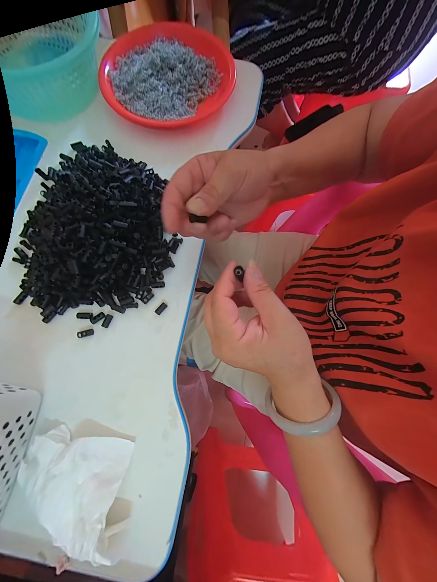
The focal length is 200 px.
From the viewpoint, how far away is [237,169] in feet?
0.59

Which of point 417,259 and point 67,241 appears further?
point 67,241

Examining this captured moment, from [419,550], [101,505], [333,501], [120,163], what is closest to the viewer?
[419,550]

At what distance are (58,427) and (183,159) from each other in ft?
1.55

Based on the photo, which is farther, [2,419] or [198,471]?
[198,471]

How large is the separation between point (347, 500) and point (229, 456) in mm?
601

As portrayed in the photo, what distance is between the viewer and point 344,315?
0.22 meters

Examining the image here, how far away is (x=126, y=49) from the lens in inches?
15.07

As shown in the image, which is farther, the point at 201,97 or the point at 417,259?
the point at 201,97

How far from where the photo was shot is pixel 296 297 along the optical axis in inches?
11.60

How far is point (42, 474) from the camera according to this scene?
0.743 feet

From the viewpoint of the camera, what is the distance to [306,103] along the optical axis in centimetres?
74.8

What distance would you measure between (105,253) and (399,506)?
0.38m

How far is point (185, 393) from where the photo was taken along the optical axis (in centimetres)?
69.4

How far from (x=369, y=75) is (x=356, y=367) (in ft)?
3.13

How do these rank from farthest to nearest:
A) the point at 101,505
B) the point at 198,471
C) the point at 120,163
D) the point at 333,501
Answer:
the point at 198,471, the point at 120,163, the point at 101,505, the point at 333,501

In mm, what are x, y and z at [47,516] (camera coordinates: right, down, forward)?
(-184, 243, 219)

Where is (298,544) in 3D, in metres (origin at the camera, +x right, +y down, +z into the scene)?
(0.170, 0.540, 0.434)

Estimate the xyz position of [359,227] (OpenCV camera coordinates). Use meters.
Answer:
(0.168, -0.076, 0.243)

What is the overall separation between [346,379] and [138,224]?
0.31m

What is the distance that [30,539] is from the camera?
0.754ft

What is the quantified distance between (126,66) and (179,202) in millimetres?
400

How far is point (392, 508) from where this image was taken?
0.550 ft
